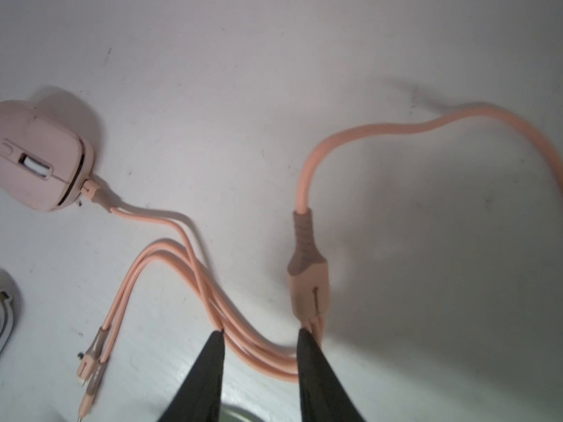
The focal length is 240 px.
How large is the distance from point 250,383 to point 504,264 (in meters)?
0.130

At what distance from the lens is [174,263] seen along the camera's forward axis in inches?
5.55

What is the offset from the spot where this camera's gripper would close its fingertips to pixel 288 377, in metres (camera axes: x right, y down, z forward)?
(0.011, 0.029, 0.027)

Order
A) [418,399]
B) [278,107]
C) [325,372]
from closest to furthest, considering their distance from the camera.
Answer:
1. [325,372]
2. [418,399]
3. [278,107]

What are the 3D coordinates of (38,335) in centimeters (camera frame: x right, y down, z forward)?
(-17.8, 8.5, 15.8)

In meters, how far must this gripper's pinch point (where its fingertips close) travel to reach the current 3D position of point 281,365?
0.037

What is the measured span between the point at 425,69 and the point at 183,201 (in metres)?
0.149

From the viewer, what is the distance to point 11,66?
0.647ft

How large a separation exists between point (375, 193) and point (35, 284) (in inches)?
9.66

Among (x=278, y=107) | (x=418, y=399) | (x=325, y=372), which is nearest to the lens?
(x=325, y=372)

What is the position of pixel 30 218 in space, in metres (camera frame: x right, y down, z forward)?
(-0.202, 0.006, 0.172)

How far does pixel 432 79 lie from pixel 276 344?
14.8 centimetres

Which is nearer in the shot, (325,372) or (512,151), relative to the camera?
(325,372)

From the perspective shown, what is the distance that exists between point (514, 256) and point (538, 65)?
0.081 meters

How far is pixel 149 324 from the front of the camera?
0.141 meters

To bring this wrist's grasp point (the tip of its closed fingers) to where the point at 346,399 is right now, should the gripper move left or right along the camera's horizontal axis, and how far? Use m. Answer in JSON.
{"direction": "right", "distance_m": 0.026}

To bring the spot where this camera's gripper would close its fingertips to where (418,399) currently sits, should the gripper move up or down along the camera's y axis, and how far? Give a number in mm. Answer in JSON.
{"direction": "down", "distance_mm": 28}

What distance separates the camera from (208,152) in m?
0.146

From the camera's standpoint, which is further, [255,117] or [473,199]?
[255,117]

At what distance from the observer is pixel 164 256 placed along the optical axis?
0.143 m

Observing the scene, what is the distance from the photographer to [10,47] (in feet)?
0.659

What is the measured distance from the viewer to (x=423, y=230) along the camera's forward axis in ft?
0.389

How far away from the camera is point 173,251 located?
0.467ft

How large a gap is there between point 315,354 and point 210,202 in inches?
3.76

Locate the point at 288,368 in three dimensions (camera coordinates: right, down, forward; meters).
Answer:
(0.003, 0.075, 0.122)

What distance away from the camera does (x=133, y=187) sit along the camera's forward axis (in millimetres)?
154

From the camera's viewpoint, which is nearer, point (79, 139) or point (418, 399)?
point (418, 399)
